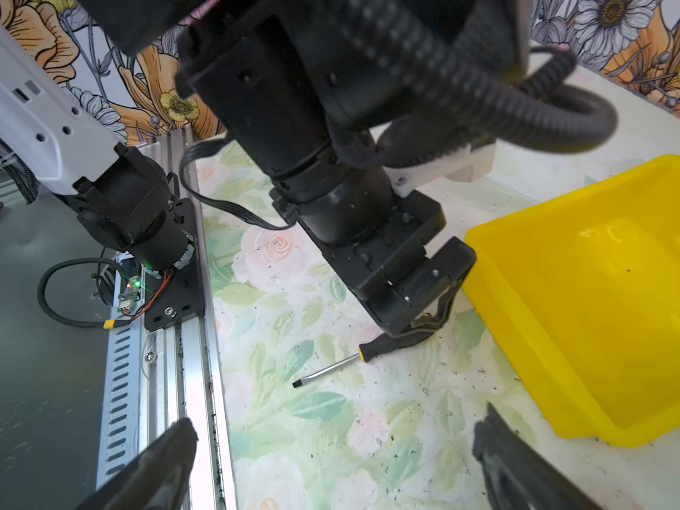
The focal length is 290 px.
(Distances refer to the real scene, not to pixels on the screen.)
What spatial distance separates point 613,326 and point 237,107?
1.214 feet

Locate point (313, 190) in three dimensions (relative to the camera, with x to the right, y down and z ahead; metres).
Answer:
(-0.014, -0.030, 0.145)

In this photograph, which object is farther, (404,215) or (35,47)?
(35,47)

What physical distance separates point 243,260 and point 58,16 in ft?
1.438

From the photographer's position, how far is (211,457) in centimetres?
26.0

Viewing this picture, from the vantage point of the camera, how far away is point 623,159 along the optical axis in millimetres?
400

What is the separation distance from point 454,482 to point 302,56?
0.292 meters

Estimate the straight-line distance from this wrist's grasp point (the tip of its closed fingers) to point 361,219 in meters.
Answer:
0.102

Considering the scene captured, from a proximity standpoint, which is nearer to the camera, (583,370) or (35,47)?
(583,370)

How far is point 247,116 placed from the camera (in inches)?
4.65

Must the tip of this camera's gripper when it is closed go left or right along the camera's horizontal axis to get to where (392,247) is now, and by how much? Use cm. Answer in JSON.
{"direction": "right", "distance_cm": 3.1}

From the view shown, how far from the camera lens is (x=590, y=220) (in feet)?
1.073

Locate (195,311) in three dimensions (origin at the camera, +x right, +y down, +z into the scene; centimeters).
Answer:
(-17.5, 6.4, 33.8)

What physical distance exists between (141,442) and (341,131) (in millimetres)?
336

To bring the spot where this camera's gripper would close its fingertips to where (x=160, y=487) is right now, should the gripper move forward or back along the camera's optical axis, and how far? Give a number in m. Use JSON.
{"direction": "back", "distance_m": 0.020}

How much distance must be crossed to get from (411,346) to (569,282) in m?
0.186

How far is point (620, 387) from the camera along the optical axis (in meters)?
0.251

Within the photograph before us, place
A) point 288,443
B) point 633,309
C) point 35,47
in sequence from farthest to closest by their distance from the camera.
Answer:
point 35,47 → point 633,309 → point 288,443

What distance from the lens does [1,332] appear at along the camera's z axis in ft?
1.182

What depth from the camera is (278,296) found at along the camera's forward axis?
1.134 feet

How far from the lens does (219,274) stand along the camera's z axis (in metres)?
0.374

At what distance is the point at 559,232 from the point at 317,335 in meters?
0.292

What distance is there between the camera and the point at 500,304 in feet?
0.769

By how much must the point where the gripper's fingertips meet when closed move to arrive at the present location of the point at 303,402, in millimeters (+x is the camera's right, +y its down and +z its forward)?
(-34, 83, 185)

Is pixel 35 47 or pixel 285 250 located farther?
pixel 35 47

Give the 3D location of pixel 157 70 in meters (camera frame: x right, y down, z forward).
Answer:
(-0.317, -0.300, 0.503)

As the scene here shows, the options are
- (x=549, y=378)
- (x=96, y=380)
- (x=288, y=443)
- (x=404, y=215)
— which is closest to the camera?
(x=404, y=215)
